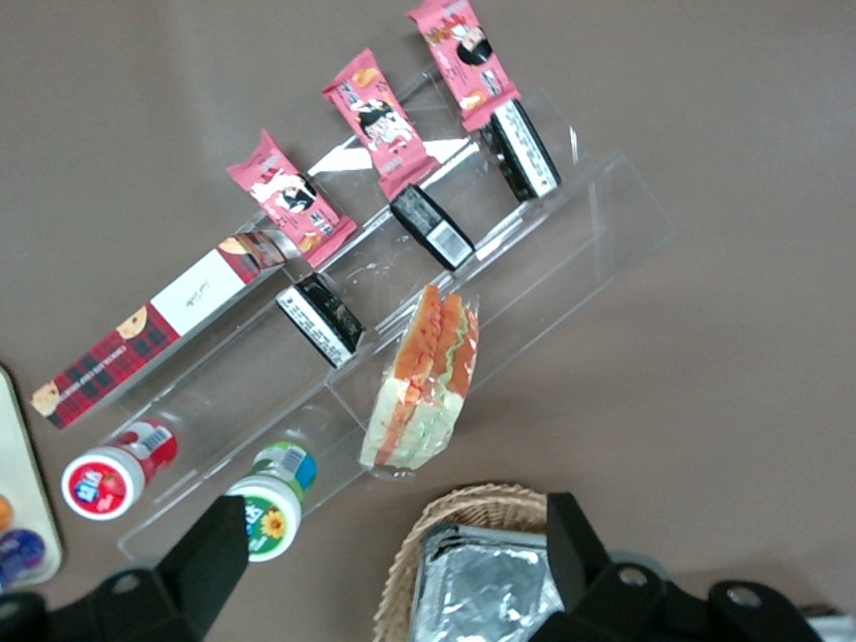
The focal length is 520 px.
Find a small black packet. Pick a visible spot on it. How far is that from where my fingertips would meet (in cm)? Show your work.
Where the fingertips would meet: at (401, 498), depth: about 15.5 cm
Small black packet: at (415, 207), depth: about 39.7 cm
Ahead = object depth - fingertip depth = 39.7 - 15.5 = 24.2 cm
Right of the fingertips: about -0.5 cm
Down from the fingertips: about -14.1 cm
Total distance = sqrt(ahead^2 + right^2 + down^2) = sqrt(24.2^2 + (-0.5)^2 + (-14.1)^2) = 28.0 cm
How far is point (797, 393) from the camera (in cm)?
57.4
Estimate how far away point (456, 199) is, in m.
0.537
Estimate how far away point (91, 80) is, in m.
0.513
